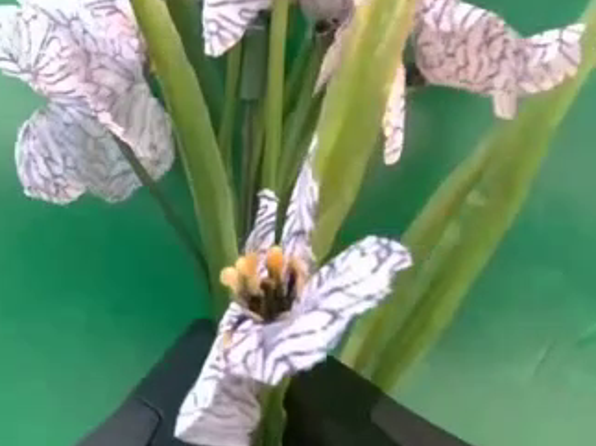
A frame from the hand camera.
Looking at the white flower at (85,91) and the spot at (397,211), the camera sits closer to the white flower at (85,91).
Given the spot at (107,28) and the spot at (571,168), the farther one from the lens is the spot at (571,168).
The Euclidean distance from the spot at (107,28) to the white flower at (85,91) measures 1.1 centimeters.
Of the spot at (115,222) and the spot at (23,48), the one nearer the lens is the spot at (23,48).
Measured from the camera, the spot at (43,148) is 9.4 centimeters away.
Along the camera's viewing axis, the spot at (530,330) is 13.1 centimeters out.
